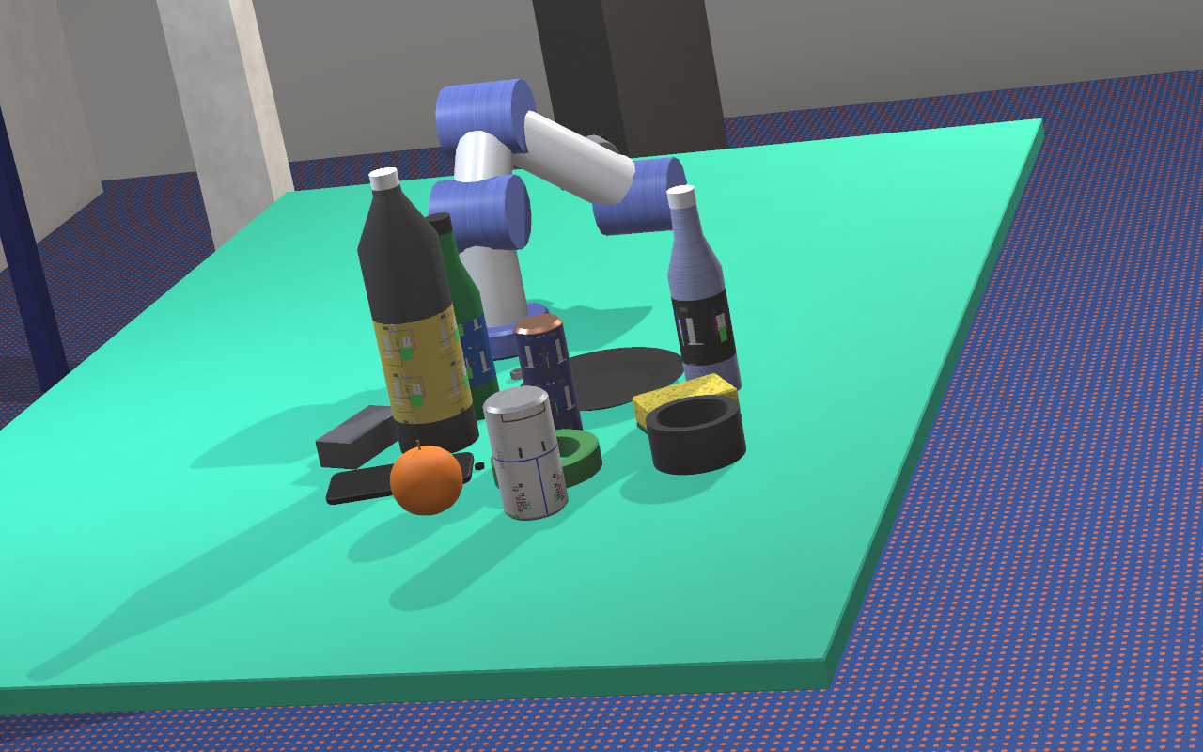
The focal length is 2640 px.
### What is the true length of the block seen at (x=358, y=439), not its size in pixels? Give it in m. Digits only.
0.10

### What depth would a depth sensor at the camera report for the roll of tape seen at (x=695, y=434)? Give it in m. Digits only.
2.66

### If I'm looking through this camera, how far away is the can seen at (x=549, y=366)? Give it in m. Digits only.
2.78

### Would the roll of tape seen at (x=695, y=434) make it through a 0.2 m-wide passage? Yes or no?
Yes

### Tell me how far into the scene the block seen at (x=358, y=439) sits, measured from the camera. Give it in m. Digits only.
2.86

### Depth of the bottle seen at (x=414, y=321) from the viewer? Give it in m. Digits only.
2.80

